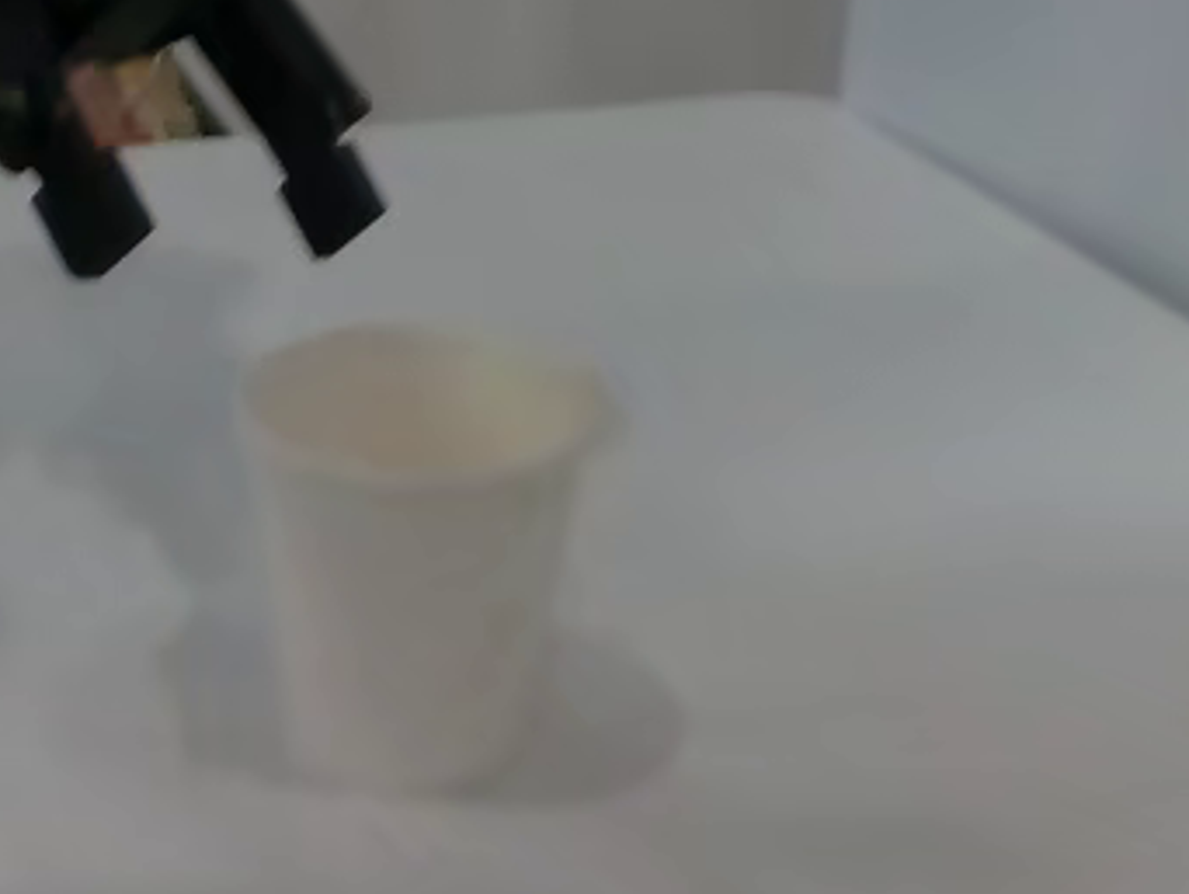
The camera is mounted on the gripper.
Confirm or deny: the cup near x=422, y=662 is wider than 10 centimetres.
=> no
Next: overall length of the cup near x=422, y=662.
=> approximately 9.2 centimetres
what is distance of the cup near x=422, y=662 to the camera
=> approximately 39.9 centimetres
